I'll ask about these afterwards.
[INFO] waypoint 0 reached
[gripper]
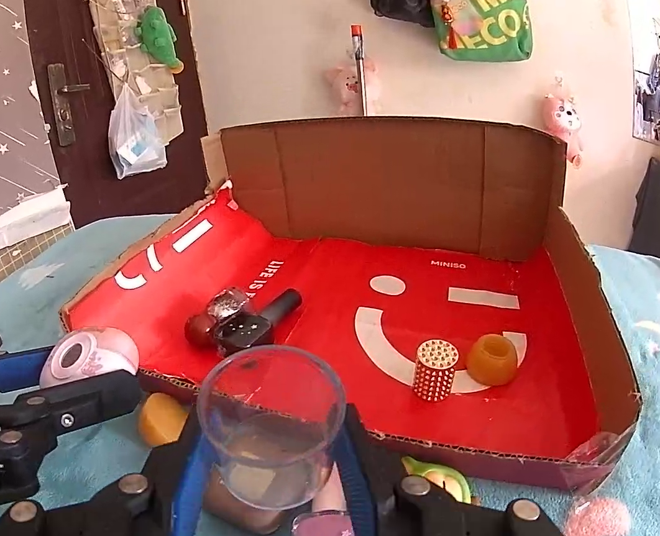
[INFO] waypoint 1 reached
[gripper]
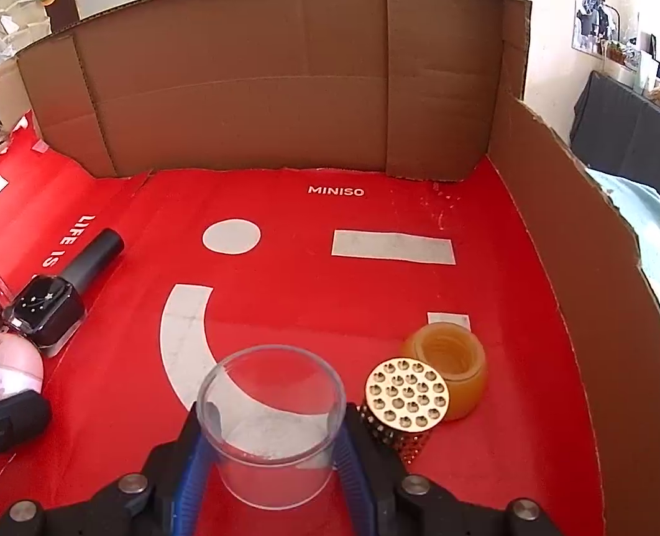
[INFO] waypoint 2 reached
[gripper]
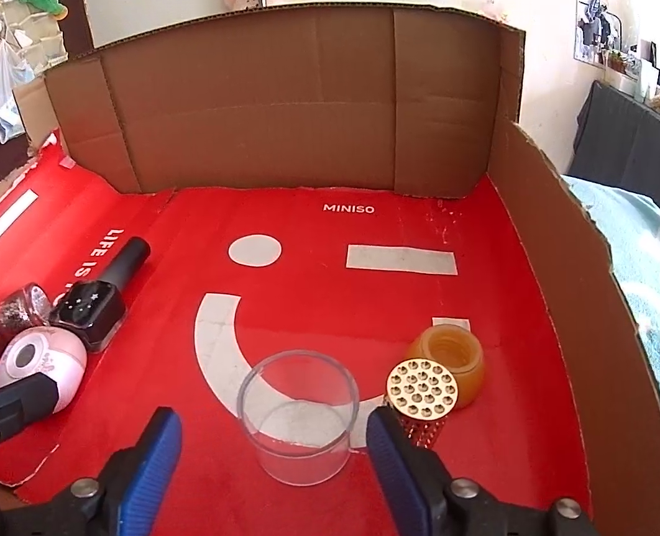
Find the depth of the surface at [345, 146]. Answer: 261 millimeters.
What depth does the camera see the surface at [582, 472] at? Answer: 95 millimeters.
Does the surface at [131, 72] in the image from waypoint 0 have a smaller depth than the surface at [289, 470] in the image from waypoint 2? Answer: No.
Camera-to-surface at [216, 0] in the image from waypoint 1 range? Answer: 183 millimeters.
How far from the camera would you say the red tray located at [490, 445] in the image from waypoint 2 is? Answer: 131 millimeters.
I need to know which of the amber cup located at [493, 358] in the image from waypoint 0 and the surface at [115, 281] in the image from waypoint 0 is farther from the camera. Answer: The surface at [115, 281] in the image from waypoint 0.
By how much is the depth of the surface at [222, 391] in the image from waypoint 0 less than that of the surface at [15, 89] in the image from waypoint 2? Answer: 90 millimeters.
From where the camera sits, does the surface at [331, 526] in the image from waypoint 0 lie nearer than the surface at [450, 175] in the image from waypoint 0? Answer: Yes.
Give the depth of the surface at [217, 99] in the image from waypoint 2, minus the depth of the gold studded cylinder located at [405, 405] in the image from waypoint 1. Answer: 145 millimeters.
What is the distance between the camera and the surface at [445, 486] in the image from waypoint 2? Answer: 74 millimeters.
